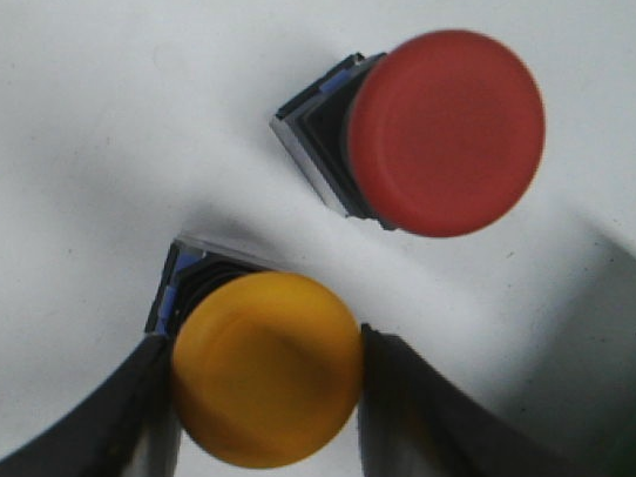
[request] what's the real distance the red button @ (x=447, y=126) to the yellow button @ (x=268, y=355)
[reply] roughly 5.4 cm
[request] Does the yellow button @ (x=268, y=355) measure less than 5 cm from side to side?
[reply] yes
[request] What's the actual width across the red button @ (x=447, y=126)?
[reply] roughly 3.8 cm
